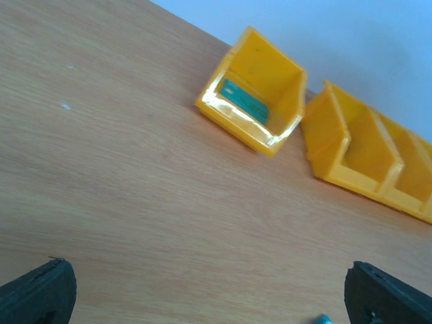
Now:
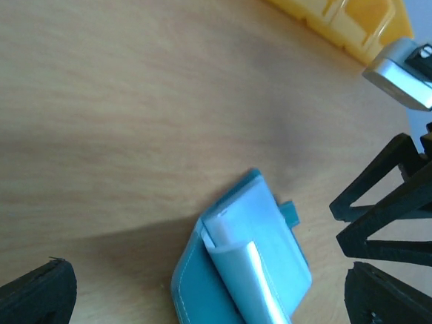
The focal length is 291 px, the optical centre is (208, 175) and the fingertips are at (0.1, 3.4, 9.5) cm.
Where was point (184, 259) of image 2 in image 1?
out of view
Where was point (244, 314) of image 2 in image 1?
out of view
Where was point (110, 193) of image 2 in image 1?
[221, 319]
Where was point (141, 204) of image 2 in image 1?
out of view
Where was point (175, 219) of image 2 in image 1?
out of view
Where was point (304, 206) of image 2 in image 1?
out of view
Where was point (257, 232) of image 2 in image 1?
out of view
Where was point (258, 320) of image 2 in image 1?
out of view
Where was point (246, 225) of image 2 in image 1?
out of view
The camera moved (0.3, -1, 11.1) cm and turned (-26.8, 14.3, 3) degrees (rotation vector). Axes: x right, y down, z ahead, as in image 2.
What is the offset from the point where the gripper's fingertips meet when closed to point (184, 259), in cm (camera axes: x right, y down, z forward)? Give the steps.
Same point in image 1: out of view, so can't triangulate
Depth by eye: about 17.4 cm
Right of the camera = (x - centre x) * depth / focal length = (184 - 208) * 17.4 / 291 = -1.4 cm
Down from the camera = (y - centre y) * depth / focal length = (259 - 175) * 17.4 / 291 = 5.0 cm
From the fingertips = (right, down, depth) - fingertips = (-1.4, 5.0, 17.4) - (0.1, 3.4, 9.5) = (-1.5, 1.6, 7.9) cm
Between the fingers? no
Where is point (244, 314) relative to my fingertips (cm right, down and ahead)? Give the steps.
Same point in image 1: out of view, so can't triangulate
Depth by eye: about 17.3 cm
Right of the camera = (x - centre x) * depth / focal length = (244 - 208) * 17.3 / 291 = 2.1 cm
Down from the camera = (y - centre y) * depth / focal length = (314 - 175) * 17.3 / 291 = 8.3 cm
From the fingertips = (right, down, depth) - fingertips = (2.1, 8.3, 17.3) - (0.1, 3.4, 9.5) = (2.0, 4.9, 7.8) cm
Between the fingers? no
